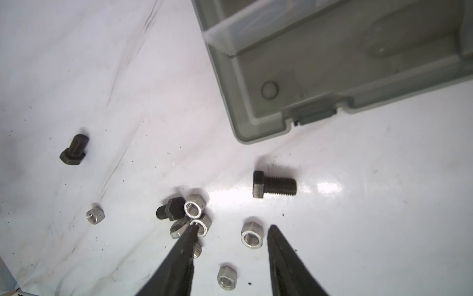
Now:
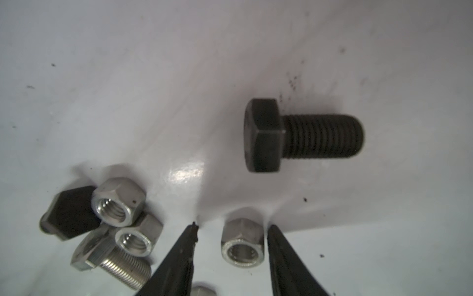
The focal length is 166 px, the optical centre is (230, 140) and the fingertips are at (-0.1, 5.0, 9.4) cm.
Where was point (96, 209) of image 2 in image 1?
[185, 208]
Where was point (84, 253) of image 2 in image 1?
[176, 229]
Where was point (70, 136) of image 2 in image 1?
[178, 174]
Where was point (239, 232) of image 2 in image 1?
[250, 227]
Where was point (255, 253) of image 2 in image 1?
[257, 240]
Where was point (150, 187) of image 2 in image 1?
[208, 200]
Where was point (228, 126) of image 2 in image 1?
[246, 177]
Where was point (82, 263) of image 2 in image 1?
[175, 234]
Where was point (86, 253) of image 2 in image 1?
[177, 230]
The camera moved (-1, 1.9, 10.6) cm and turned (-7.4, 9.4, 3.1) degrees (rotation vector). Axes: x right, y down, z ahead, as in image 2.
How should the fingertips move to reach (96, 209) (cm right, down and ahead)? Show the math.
In image 1: (185, 208)
Lens distortion: small
Without the rotation = (185, 208) rotated by (7.4, -9.4, -3.1) degrees = (160, 190)
Shift in x = 160 - 96 = 64 px
Pixels from centre = 160 - 230 = -70 px
Depth = (focal length * move right - pixels from centre * move ahead) / shift = (166 * (-1) - (-70) * 10.6) / 64 = (-166 - (-742)) / 64 = 576 / 64 = 9.0 cm
Right of the camera ~ -7.3 cm
Down from the camera ~ 3.5 cm
From the fingertips = (right, down, depth) - fingertips = (-7.3, 3.5, 9.0) - (-0.1, 5.0, 9.4) = (-7.2, -1.5, -0.4) cm
If I closed now, would that point be between the fingertips? no
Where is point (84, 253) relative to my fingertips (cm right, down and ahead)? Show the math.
In image 1: (176, 229)
Lens distortion: small
Without the rotation = (176, 229) rotated by (7.4, -9.4, -3.1) degrees = (153, 211)
Shift in x = 153 - 84 = 69 px
Pixels from centre = 153 - 230 = -77 px
Depth = (focal length * move right - pixels from centre * move ahead) / shift = (166 * (-1) - (-77) * 10.6) / 69 = (-166 - (-816.2)) / 69 = 650.2 / 69 = 9.4 cm
Right of the camera ~ -8.3 cm
Down from the camera ~ 6.1 cm
From the fingertips = (right, down, depth) - fingertips = (-8.3, 6.1, 9.4) - (-0.1, 5.0, 9.4) = (-8.2, 1.1, 0.0) cm
If I closed now, would that point be between the fingertips? no
